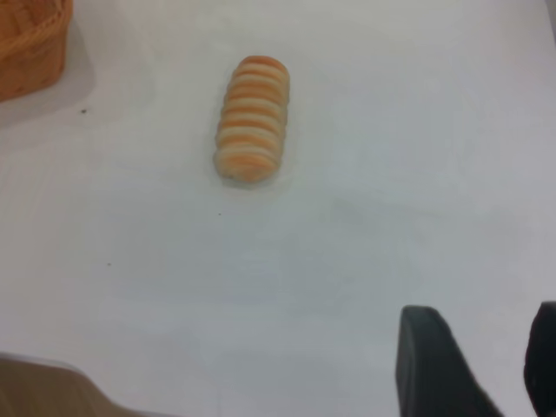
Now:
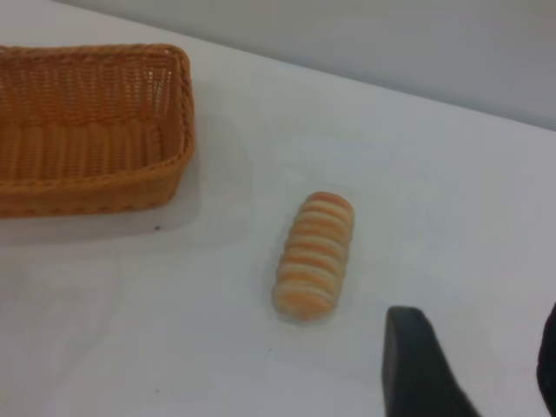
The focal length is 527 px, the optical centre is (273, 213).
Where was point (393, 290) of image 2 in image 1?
[335, 147]
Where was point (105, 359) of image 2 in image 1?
[51, 240]
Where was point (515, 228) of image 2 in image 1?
[449, 77]
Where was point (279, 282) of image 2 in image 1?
[220, 147]
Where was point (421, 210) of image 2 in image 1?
[357, 69]
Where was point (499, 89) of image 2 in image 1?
out of view
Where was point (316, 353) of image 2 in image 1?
[266, 211]
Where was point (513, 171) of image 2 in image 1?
[445, 23]
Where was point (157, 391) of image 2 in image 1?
[110, 263]
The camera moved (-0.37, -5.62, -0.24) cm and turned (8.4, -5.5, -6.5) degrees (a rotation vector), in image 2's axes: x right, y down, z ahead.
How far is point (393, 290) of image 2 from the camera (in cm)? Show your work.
Match in image 1: (335, 147)
Lens distortion: small
Without the rotation = (335, 147) rotated by (-8.4, 5.5, 6.5) degrees = (389, 234)
Disparity in y = 234 - 290 = -56 px
Pixels from centre = 234 - 213 = 21 px
Depth = (focal length × move down - pixels from centre × move ahead) / disparity = (527 × (-5.62) - 21 × (-0.24)) / (-56) = (-2961.74 - (-5.04)) / (-56) = -2956.7 / (-56) = 52.8 cm
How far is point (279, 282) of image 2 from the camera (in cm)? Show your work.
Match in image 1: (220, 147)
Lens distortion: small
Without the rotation = (220, 147) rotated by (-8.4, 5.5, 6.5) degrees = (274, 222)
Disparity in y = 222 - 282 = -60 px
Pixels from centre = 222 - 213 = 9 px
Depth = (focal length × move down - pixels from centre × move ahead) / disparity = (527 × (-5.62) - 9 × (-0.24)) / (-60) = (-2961.74 - (-2.16)) / (-60) = -2959.58 / (-60) = 49.3 cm
